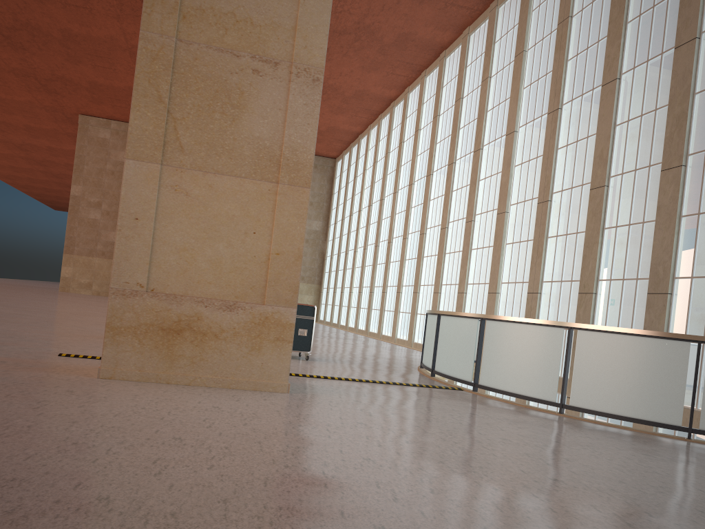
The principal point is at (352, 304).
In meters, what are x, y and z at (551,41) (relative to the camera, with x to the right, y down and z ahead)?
(7.95, -10.51, 24.37)

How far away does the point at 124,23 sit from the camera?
3736 centimetres

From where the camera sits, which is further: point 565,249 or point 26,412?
point 565,249

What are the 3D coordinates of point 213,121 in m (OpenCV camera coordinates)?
(-2.29, -3.02, 10.06)

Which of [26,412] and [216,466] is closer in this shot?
[216,466]

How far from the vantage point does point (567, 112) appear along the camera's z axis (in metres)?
22.6

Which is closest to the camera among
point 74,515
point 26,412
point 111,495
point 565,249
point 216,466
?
point 74,515

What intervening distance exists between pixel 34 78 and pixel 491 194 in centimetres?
4147

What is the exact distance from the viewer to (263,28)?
10215mm

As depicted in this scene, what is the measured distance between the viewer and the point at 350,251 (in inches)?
2147

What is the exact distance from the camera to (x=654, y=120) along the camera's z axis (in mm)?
17973

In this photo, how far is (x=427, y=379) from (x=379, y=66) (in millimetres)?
29516

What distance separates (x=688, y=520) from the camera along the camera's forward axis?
5506 millimetres

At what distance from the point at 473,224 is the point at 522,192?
4.39 metres

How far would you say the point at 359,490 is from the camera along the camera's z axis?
17.3 ft

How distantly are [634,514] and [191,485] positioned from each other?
391 centimetres

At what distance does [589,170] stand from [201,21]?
15196mm

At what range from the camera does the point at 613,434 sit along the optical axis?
9.91 metres

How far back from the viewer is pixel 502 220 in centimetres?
2641

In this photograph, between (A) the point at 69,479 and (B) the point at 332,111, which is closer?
(A) the point at 69,479

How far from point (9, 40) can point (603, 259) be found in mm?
42644

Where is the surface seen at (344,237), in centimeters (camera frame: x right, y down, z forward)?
(-75, -626, 5740)

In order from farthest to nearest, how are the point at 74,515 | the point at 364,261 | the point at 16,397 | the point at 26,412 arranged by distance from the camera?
the point at 364,261 → the point at 16,397 → the point at 26,412 → the point at 74,515
